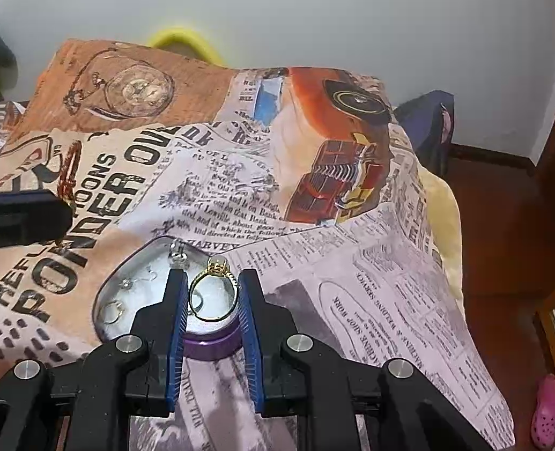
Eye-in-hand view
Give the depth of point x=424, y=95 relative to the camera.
Roughly 1262 mm.
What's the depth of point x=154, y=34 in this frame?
I'd estimate 1152 mm.
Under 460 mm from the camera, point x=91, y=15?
no
